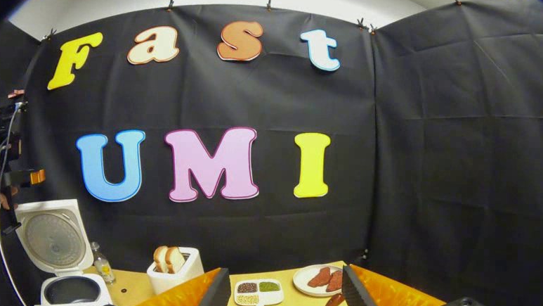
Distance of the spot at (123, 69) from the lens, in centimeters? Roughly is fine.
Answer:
77 cm
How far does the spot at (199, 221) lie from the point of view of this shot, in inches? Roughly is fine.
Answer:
32 in
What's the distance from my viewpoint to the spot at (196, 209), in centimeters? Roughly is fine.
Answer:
82 cm
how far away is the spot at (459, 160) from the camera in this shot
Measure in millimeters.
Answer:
637 mm
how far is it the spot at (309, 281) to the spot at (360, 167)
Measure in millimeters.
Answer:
613 mm
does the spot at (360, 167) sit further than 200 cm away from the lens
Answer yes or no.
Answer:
no
